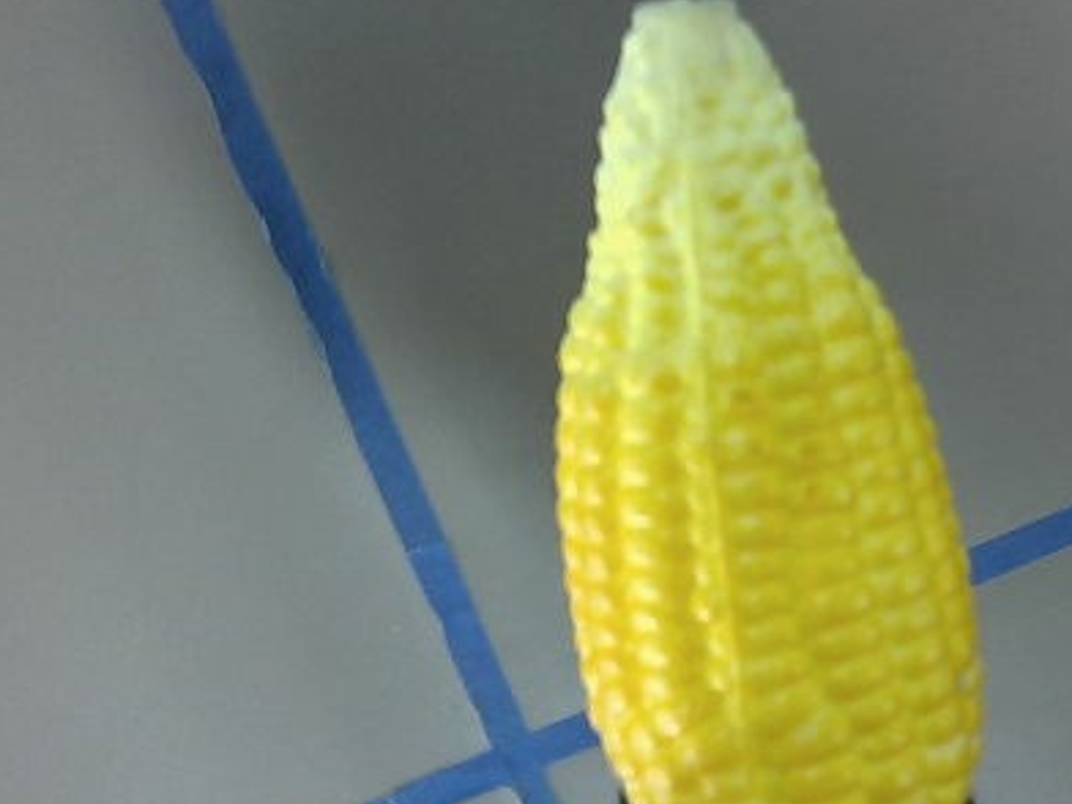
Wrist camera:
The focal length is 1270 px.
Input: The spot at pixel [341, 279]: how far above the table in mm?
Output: 0 mm
